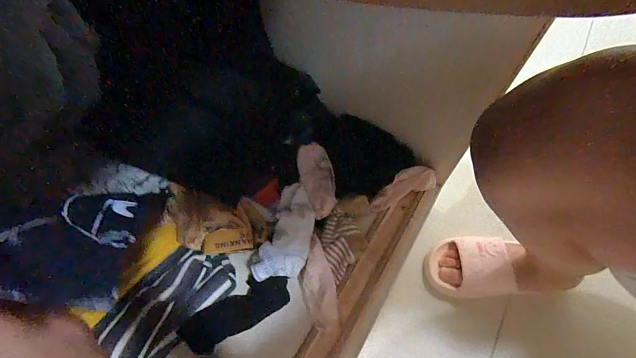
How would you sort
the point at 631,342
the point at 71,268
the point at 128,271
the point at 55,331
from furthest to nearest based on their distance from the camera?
1. the point at 631,342
2. the point at 128,271
3. the point at 71,268
4. the point at 55,331

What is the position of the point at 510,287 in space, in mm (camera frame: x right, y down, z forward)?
(329, 184, 470)

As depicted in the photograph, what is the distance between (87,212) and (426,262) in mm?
565

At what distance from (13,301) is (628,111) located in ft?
2.057

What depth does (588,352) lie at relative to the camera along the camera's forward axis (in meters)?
0.482

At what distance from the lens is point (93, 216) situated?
386 mm

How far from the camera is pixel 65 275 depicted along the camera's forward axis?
14.09 inches

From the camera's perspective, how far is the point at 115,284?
387 mm

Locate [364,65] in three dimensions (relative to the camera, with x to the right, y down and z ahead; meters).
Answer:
(0.075, -0.181, 0.442)

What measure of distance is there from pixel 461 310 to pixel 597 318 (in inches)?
9.03

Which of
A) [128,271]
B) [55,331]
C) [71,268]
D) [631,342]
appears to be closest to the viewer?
[55,331]

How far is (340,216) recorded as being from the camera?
0.456 m

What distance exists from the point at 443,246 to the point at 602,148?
1.142ft

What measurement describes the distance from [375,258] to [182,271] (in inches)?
11.59

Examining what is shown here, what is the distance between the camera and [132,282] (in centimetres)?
40.0

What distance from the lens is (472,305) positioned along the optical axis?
0.503 m

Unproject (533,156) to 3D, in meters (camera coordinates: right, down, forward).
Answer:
(0.198, -0.021, 0.253)

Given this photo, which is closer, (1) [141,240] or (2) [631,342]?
(1) [141,240]

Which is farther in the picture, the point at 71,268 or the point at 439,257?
the point at 439,257

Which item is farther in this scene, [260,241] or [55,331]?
[260,241]

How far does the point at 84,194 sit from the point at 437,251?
1.930 ft

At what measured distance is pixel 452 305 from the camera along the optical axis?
505 mm

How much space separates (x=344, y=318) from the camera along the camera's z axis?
39.8cm
